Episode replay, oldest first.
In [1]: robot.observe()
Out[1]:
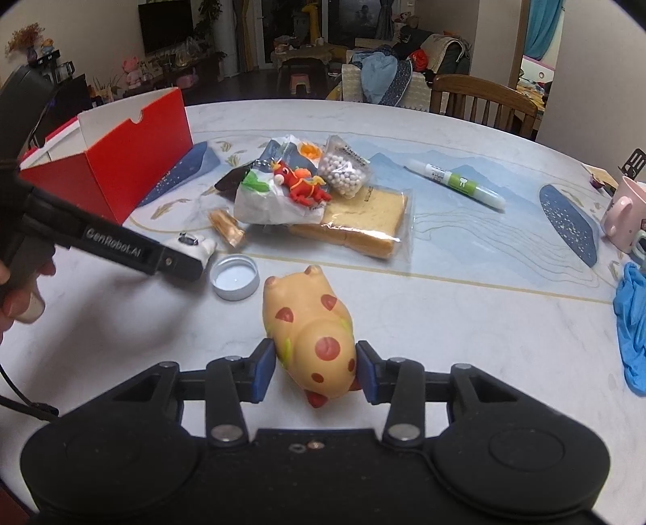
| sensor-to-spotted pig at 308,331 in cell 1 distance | 0.133m |
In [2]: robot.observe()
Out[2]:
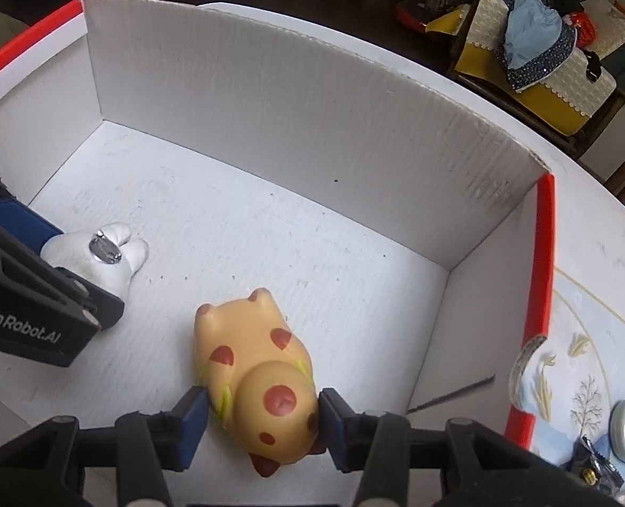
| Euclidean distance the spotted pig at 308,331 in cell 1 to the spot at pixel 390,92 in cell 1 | 1.831m |
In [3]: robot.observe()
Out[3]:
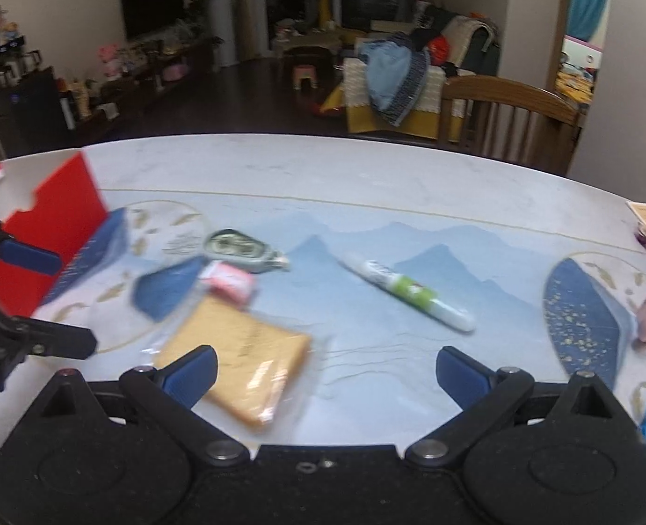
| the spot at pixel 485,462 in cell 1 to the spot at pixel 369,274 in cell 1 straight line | 0.213m |
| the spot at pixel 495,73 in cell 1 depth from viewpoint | 1.386m |
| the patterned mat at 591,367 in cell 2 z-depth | 0.251m |
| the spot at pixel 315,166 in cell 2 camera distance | 0.232m |
